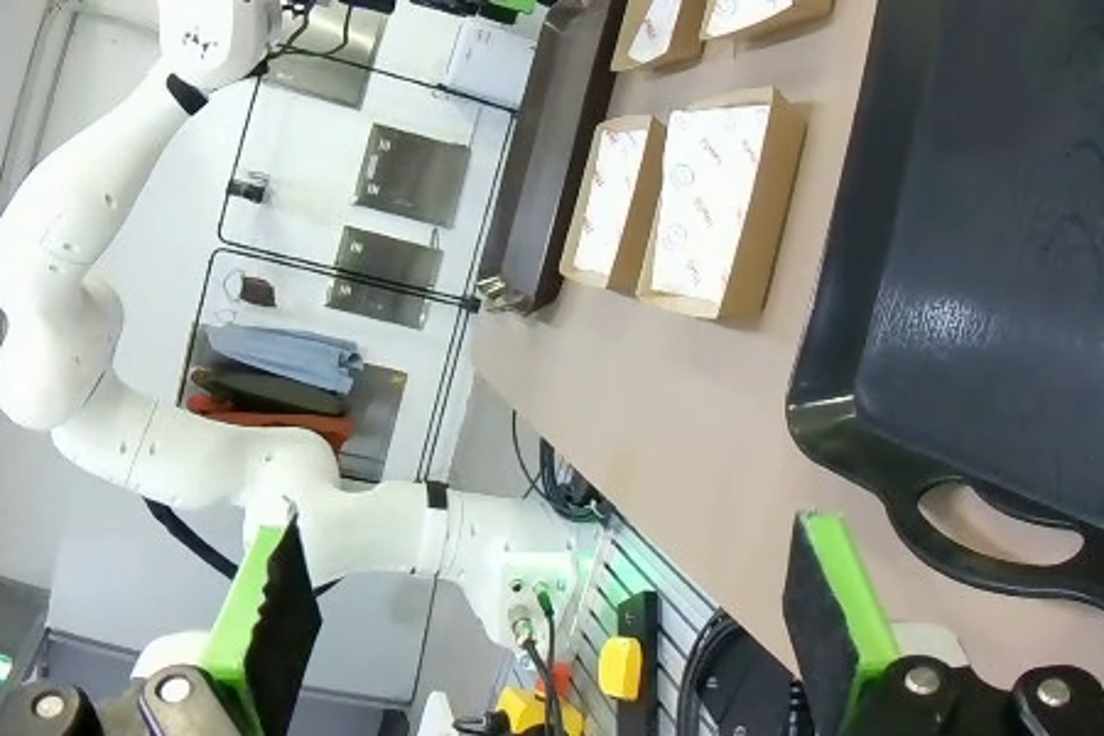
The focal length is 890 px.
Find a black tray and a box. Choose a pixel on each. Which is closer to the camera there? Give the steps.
Black tray: pixel (1061, 320), depth ≈ 29.4 cm
Box: pixel (734, 145), depth ≈ 55.1 cm
Compare the depths: 29.4 < 55.1
Answer: black tray
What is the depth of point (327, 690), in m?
4.252
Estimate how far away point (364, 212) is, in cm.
415.0
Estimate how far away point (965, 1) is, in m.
0.381
